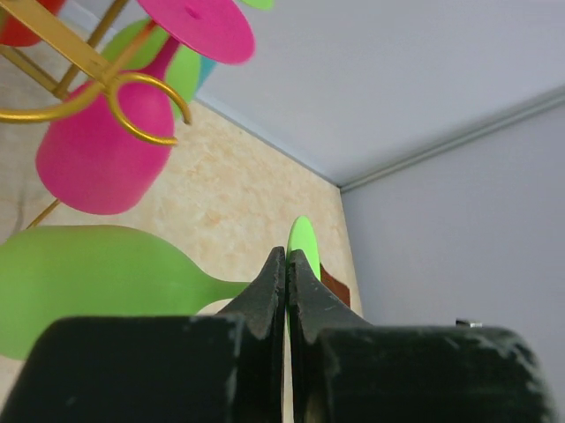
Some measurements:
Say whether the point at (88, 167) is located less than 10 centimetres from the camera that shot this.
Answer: No.
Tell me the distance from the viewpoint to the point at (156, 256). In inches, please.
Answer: Around 7.2 inches.
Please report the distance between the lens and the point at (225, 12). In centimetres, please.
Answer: Around 19.5 centimetres.
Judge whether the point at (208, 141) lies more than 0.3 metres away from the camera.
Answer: Yes.
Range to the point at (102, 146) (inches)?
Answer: Around 8.5 inches.
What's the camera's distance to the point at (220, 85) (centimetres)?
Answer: Around 71.5 centimetres.
